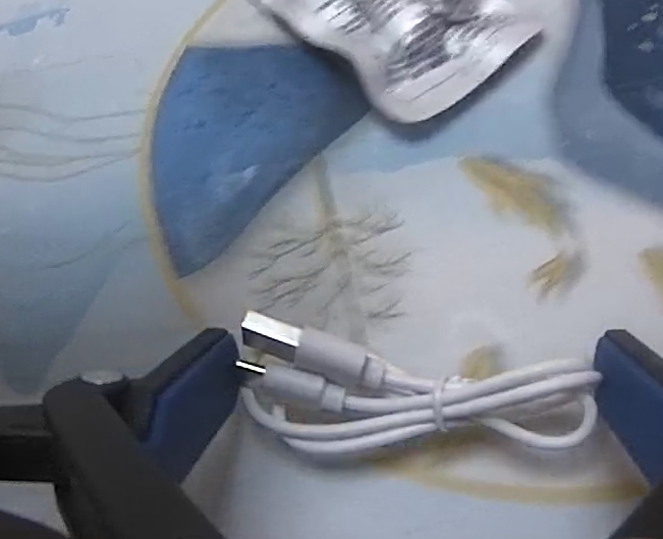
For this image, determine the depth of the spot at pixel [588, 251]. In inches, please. 8 in.
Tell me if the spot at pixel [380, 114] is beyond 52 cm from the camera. Nope.
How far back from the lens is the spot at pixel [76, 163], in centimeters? 22 cm.
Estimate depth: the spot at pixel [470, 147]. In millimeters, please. 214 mm.
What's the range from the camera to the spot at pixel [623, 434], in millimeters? 119 mm.
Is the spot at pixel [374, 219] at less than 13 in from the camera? Yep.
